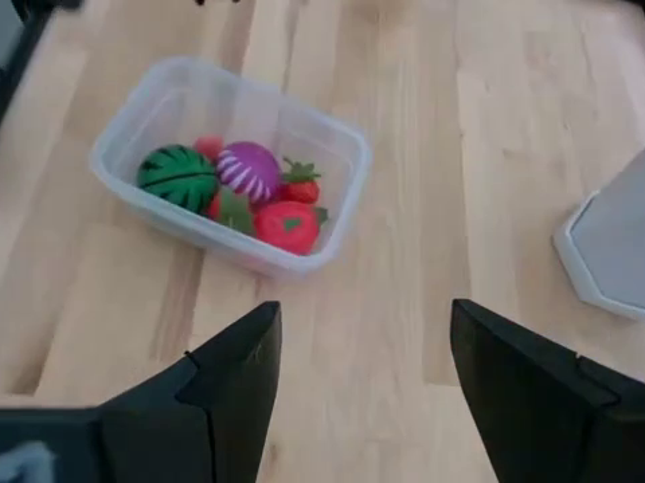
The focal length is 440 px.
Question: Point x=343, y=362 from point x=285, y=430, distance? [cm]
Answer: 6.4 centimetres.

Question: Now find how far point x=245, y=95 is from point x=4, y=269. [cm]
Answer: 21.5 centimetres.

Question: Please identify which of point x=343, y=362 and point x=574, y=160 is nearest the camera.
Answer: Point x=343, y=362.

